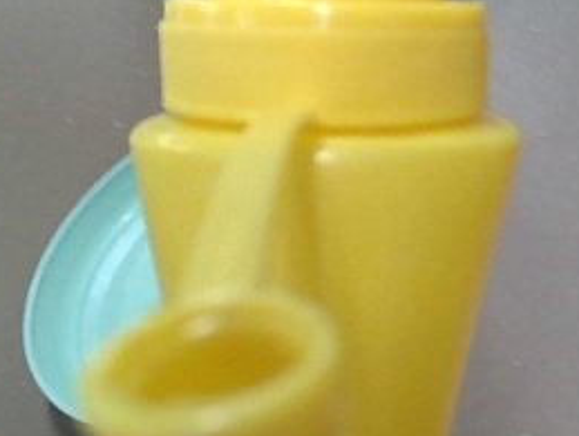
Question: Estimate the distance from the camera to the spot at (x=291, y=287). (in mm) Digits only.
Answer: 79

Question: Estimate the distance from the camera to the spot at (x=329, y=222). (in mm) Digits only.
Answer: 81

Question: Estimate the distance from the camera to the spot at (x=235, y=354). (in mm) Digits only.
Answer: 75

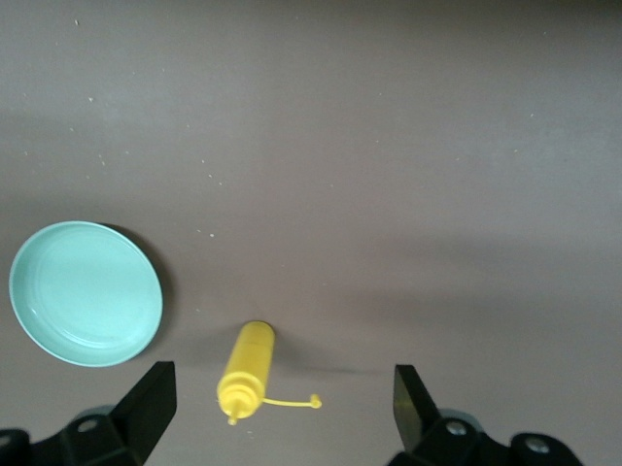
Question: Estimate the distance from the camera to the spot at (x=387, y=131). (in mm) Digits only.
Answer: 460

Question: Estimate the distance from the camera to the spot at (x=240, y=363). (in mm) Digits only.
Answer: 407

Question: Estimate the distance from the camera to the spot at (x=35, y=300). (in mm) Digits only.
Answer: 506

